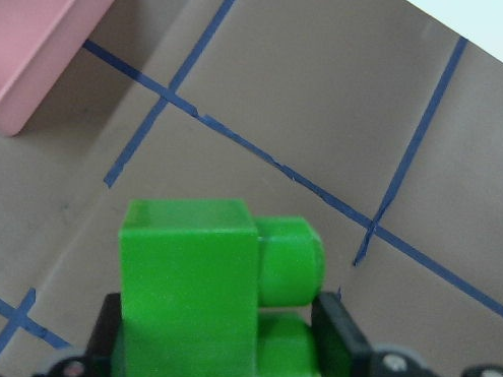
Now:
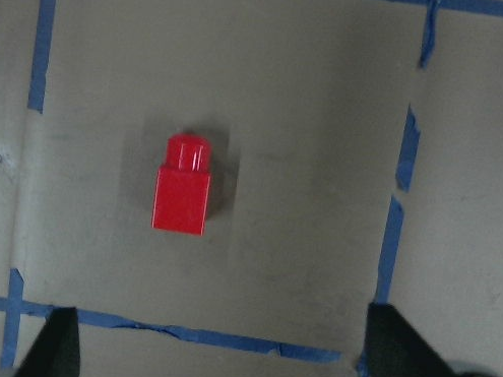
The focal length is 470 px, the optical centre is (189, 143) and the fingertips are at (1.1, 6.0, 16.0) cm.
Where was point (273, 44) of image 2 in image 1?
[272, 211]
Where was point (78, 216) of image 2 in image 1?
[98, 269]
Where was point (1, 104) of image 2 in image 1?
[86, 170]
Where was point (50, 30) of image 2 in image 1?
[140, 140]
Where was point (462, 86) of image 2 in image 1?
[374, 288]
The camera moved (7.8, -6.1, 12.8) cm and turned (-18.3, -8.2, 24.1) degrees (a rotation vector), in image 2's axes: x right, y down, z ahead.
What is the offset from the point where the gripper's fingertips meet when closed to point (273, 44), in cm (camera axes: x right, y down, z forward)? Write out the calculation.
In image 1: (272, 211)
Lens distortion: small
Corrected for the turn = (272, 211) rotated by (18.3, 8.2, -24.1) degrees = (334, 6)
Parallax in x = 334 − 273 = 61 px
Pixels from centre = 334 − 189 = 145 px
Depth = (focal length × move right − pixels from centre × move ahead) ÷ parallax = (470 × 7.8 − 145 × 12.8) ÷ 61 = (3666 − 1856) ÷ 61 = 1810 ÷ 61 = 29.7 cm
Right of the camera = (x − centre x) × depth ÷ focal length = (273 − 189) × 29.7 ÷ 470 = 5.3 cm
Down from the camera = (y − centre y) × depth ÷ focal length = (44 − 143) × 29.7 ÷ 470 = -6.3 cm
From the fingertips = (right, down, depth) − fingertips = (5.3, -6.3, 29.7) − (1.1, 6.0, 16.0) = (4.2, -12.3, 13.7) cm
If I closed now, would that point be between the fingertips? no
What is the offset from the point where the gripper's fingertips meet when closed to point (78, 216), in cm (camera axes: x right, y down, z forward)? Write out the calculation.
In image 1: (98, 269)
Lens distortion: small
Corrected for the turn = (98, 269) rotated by (18.3, 8.2, -24.1) degrees = (193, 130)
Parallax in x = 193 − 78 = 115 px
Pixels from centre = 193 − 189 = 4 px
Depth = (focal length × move right − pixels from centre × move ahead) ÷ parallax = (470 × 7.8 − 4 × 12.8) ÷ 115 = (3666 − 51.2) ÷ 115 = 3614.8 ÷ 115 = 31.4 cm
Right of the camera = (x − centre x) × depth ÷ focal length = (78 − 189) × 31.4 ÷ 470 = -7.4 cm
Down from the camera = (y − centre y) × depth ÷ focal length = (216 − 143) × 31.4 ÷ 470 = 4.9 cm
From the fingertips = (right, down, depth) − fingertips = (-7.4, 4.9, 31.4) − (1.1, 6.0, 16.0) = (-8.5, -1.1, 15.4) cm
If I closed now, would that point be between the fingertips? no
